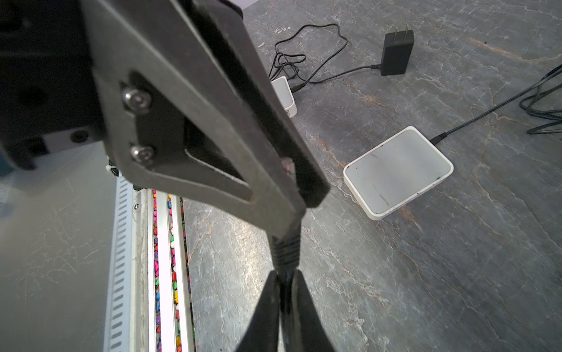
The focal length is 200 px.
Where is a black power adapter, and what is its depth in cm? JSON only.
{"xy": [397, 51], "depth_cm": 27.7}
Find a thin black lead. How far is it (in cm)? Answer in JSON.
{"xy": [482, 116], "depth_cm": 24.3}
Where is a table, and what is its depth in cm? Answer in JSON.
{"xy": [456, 274], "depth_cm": 19.9}
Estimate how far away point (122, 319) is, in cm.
28.1
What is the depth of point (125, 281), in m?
0.30
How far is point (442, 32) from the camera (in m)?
0.32
